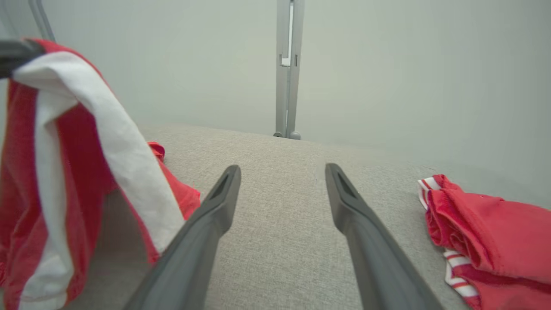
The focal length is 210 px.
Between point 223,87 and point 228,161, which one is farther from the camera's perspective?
point 223,87

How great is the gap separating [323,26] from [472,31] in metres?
0.377

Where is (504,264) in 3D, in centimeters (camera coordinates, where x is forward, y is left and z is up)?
(16.4, -18.7, -9.0)

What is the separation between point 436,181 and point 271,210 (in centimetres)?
21.0

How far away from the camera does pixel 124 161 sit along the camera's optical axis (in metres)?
0.101

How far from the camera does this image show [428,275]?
0.197m

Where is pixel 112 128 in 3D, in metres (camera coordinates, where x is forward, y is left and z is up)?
(0.096, 0.076, 0.012)

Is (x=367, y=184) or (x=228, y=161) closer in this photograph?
(x=367, y=184)

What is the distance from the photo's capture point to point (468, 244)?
185mm

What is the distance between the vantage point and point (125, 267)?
19.8 cm

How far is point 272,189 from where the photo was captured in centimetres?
29.1

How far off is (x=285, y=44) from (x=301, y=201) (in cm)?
54.0

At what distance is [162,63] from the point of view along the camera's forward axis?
2.546 ft

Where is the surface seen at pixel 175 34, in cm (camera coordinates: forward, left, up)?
(70.6, 34.0, 40.9)

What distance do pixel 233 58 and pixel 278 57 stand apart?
0.152 meters

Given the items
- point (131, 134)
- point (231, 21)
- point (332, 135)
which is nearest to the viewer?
point (131, 134)

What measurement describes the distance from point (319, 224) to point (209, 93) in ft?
2.267

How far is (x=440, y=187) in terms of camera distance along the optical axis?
0.262 metres

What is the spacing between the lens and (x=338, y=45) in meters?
0.611

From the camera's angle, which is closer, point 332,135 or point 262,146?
point 262,146

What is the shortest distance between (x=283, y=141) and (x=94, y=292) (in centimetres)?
34.6

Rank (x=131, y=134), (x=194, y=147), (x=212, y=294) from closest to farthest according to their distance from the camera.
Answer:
(x=131, y=134)
(x=212, y=294)
(x=194, y=147)

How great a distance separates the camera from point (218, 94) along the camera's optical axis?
30.71 inches
